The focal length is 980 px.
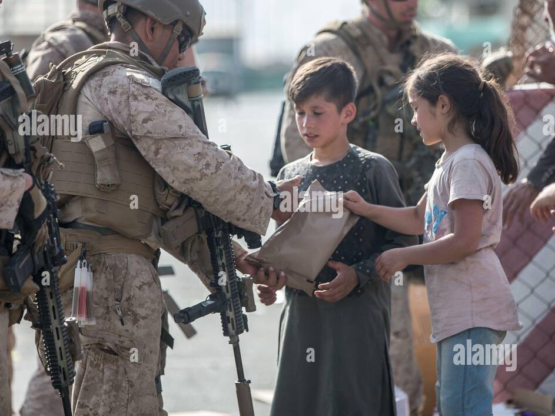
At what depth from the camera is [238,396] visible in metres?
3.68

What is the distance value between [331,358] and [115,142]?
1134 millimetres

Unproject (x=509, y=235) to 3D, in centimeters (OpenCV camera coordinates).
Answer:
(125, 15, 524)

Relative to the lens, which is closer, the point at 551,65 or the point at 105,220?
the point at 105,220

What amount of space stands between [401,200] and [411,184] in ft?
4.21

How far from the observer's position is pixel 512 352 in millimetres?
4962

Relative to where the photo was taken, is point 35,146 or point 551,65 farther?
point 551,65

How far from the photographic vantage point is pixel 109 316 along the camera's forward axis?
137 inches

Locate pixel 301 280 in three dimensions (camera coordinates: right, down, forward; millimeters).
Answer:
(89, 274, 3713)

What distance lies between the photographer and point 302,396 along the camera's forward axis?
3.73 m

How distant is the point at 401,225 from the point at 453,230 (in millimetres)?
283

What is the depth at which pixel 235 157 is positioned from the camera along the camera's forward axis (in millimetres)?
3589

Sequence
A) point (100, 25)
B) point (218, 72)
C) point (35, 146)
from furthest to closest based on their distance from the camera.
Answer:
point (218, 72), point (100, 25), point (35, 146)

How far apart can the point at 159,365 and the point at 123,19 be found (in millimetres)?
1307

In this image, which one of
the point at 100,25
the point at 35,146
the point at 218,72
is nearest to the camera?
the point at 35,146

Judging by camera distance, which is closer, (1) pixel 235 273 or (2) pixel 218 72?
(1) pixel 235 273

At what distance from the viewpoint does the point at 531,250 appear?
521 cm

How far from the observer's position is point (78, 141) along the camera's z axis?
3.47m

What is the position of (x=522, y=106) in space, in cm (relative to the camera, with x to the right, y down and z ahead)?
(132, -55, 526)

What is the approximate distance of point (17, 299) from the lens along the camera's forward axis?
10.4 feet

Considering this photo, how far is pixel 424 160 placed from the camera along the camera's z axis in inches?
201

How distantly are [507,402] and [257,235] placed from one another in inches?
78.2

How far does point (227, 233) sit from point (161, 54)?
2.35ft
